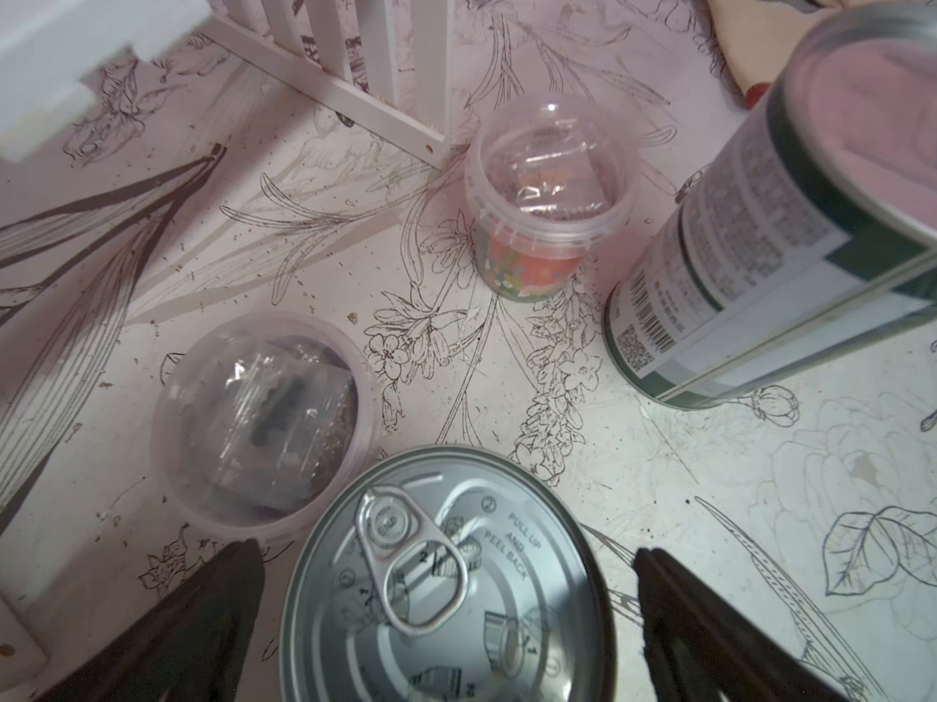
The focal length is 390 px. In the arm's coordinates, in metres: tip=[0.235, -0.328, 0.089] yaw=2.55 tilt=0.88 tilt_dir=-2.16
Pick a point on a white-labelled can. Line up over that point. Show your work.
White-labelled can: at (765, 234)
Where the gripper would land: (448, 563)
Offset right in the image ≈ 0.081 m
Offset up in the image ≈ 0.073 m
Image right, in the arm's axes = (cos(yaw), sin(yaw)) = (cos(2.55), sin(2.55)) = (-0.830, 0.558)
Image up, in the arm's axes = (-sin(yaw), cos(yaw)) = (-0.558, -0.830)
Move = offset right * image right + offset up * image up = 0.081 * (-0.830, 0.558) + 0.073 * (-0.558, -0.830) = (-0.108, -0.015) m
Target = tip + move = (0.235, -0.328) + (-0.108, -0.015) = (0.127, -0.343) m
Length of the move = sqrt((-0.108)^2 + (-0.015)^2) = 0.109 m
Lined up before the move (within 0.02 m)? 0.109 >= 0.02, so no
